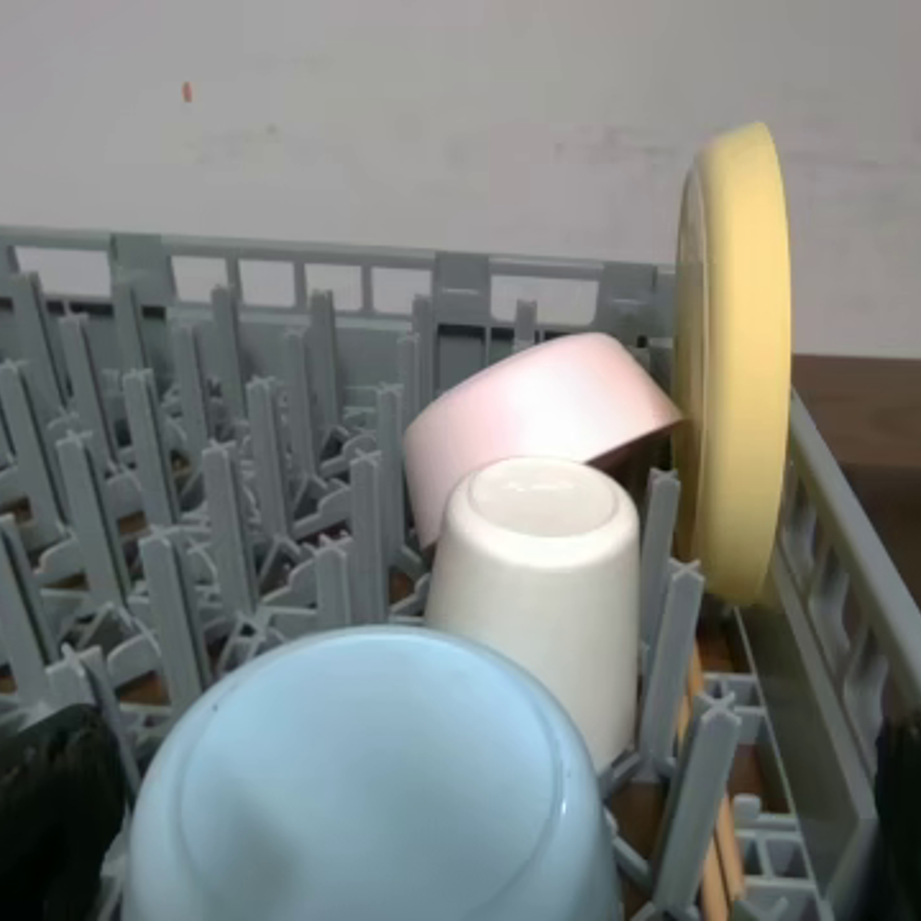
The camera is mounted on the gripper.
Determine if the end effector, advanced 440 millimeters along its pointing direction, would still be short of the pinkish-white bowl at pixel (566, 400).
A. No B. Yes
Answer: A
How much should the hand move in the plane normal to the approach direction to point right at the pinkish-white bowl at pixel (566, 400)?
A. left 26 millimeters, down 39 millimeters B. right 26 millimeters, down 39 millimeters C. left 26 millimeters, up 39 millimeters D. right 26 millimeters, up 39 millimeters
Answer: B
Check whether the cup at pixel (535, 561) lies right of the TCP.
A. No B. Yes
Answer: B
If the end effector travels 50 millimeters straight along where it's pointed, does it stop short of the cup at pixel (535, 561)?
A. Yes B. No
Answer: A
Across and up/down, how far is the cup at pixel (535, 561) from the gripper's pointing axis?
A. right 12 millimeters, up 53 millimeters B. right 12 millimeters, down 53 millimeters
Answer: B
